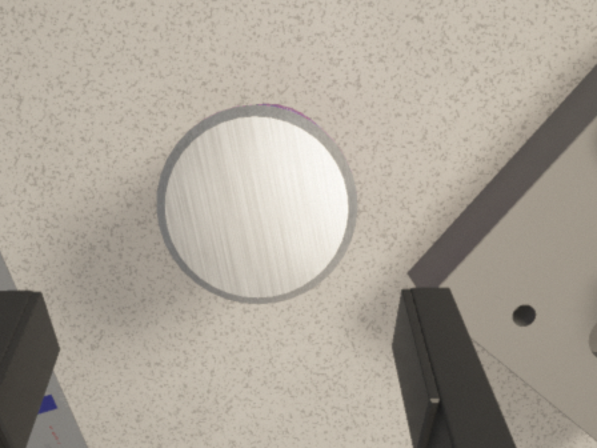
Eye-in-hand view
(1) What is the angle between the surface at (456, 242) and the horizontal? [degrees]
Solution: 90°
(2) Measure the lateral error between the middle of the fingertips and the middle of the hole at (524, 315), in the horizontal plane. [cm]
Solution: 14 cm
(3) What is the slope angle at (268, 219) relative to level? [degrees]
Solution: 0°
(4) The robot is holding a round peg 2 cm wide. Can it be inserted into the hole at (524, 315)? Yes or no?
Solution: No
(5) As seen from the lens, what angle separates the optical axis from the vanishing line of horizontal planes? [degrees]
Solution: 79°
